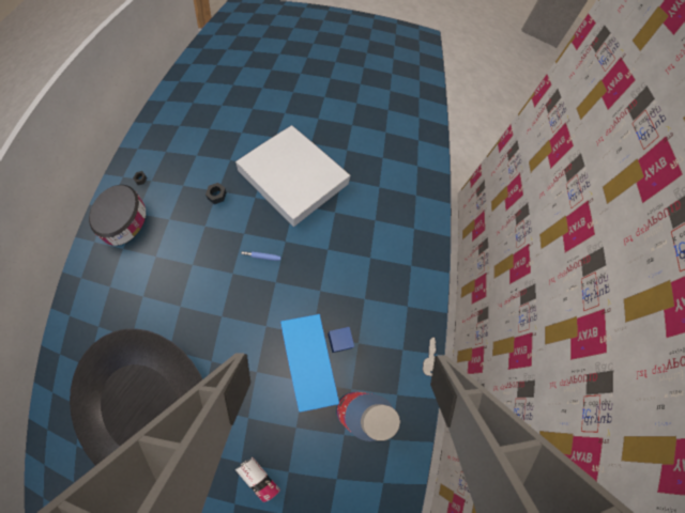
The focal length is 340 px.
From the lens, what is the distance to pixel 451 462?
89.7cm

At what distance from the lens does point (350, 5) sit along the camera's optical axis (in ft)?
6.231

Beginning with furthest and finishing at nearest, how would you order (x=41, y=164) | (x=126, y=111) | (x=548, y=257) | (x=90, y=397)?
(x=548, y=257), (x=126, y=111), (x=41, y=164), (x=90, y=397)

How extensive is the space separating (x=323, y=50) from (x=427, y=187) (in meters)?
0.375

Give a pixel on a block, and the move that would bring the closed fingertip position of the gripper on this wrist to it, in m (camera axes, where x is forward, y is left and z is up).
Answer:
(309, 362), offset (0.222, 0.035, -0.069)

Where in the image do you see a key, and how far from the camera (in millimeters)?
(429, 360), 402 millimeters

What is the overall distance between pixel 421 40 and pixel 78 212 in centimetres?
84.4

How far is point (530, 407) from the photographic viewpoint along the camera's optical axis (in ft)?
2.048

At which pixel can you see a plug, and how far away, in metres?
(262, 255), 0.421 metres

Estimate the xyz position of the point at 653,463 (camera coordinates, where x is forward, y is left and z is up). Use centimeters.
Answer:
(26.9, -45.3, -30.2)

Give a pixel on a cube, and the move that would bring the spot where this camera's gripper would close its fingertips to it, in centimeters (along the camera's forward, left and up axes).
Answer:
(340, 340), offset (24.9, 0.1, -5.0)

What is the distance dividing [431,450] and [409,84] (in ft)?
2.048

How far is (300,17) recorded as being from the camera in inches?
25.56

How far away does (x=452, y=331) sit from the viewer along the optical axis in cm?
115.2

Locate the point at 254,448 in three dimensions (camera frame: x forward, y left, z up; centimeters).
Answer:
(34.1, 10.4, -22.5)

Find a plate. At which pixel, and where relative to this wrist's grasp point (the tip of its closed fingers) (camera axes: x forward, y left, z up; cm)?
[125,387], offset (20.8, 27.0, -11.7)

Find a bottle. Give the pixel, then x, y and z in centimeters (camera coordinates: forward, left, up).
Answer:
(373,418), at (24.8, -2.5, -13.0)

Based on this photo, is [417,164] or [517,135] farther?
[517,135]

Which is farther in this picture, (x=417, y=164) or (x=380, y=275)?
(x=417, y=164)

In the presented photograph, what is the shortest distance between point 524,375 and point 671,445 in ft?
1.415

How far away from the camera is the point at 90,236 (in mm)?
403

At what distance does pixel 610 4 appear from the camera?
43.3 cm

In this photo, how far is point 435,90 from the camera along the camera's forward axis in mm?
597
